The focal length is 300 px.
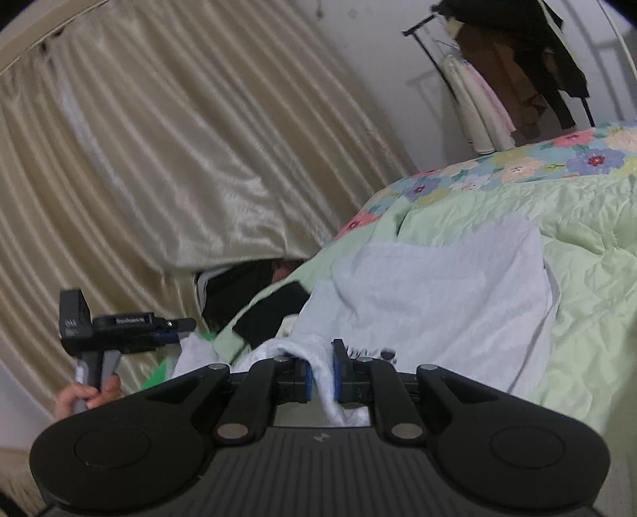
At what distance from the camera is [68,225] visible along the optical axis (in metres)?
0.820

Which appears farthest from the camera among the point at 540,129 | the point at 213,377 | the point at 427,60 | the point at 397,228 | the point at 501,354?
the point at 427,60

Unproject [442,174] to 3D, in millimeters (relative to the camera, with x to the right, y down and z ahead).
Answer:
(398, -340, 878)

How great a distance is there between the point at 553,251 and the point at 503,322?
150 mm

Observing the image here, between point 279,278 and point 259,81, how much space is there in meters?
0.974

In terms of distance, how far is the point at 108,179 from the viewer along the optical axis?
86.0 centimetres

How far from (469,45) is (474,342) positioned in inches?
40.26

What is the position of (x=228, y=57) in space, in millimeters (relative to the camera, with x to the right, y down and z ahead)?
(-452, -1070, 1094)

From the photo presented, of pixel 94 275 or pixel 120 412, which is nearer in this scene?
pixel 120 412

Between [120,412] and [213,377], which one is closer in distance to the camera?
[120,412]

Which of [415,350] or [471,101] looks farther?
[471,101]

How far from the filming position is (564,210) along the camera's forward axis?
0.356 meters

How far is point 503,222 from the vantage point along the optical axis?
44.9cm

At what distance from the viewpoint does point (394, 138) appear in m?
1.555

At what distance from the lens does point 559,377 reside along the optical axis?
225 mm

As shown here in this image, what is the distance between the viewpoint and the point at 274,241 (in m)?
1.023

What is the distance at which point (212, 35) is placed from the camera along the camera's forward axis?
3.376ft

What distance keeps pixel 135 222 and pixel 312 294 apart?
0.768 m

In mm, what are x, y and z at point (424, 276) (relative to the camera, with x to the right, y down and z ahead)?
(183, -1, 509)

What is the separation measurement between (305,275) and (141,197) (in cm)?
68.8

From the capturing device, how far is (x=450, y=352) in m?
0.344

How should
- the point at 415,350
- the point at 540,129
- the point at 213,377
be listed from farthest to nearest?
the point at 540,129 → the point at 415,350 → the point at 213,377

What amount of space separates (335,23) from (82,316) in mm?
1821
